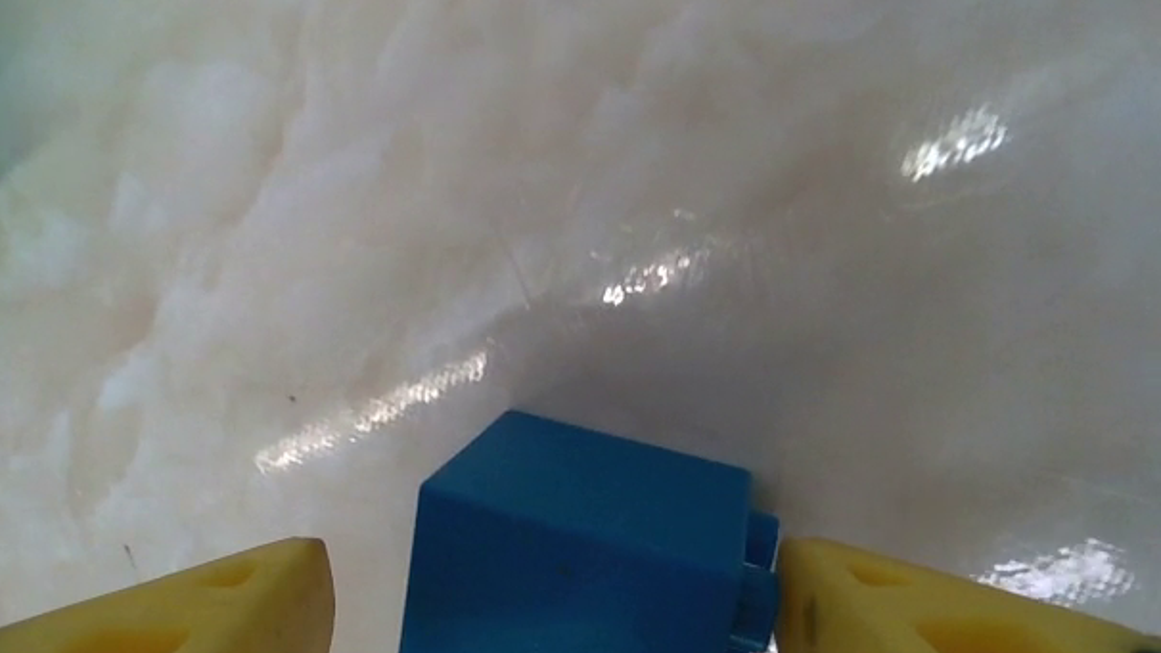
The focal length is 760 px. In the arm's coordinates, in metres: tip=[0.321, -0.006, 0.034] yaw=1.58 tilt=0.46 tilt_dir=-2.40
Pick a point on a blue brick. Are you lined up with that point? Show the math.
Blue brick: at (592, 585)
Going straight down, the gripper lands at: (553, 576)
Offset right in the picture: about 0.006 m
Offset up in the picture: about 0.002 m
Picture right, in the arm's axes = (cos(yaw), sin(yaw)) = (cos(1.58), sin(1.58)) = (-0.009, 1.000)
Picture up, in the arm's axes = (-sin(yaw), cos(yaw)) = (-1.000, -0.009)
Move = offset right * picture right + offset up * picture up = 0.006 * (-0.009, 1.000) + 0.002 * (-1.000, -0.009) = (-0.002, 0.006) m
Goal = tip + move = (0.321, -0.006) + (-0.002, 0.006) = (0.319, 0.000) m
Length of the move = sqrt((-0.002)^2 + 0.006^2) = 0.006 m
Lined up (within 0.02 m)? 0.006 < 0.02, so yes
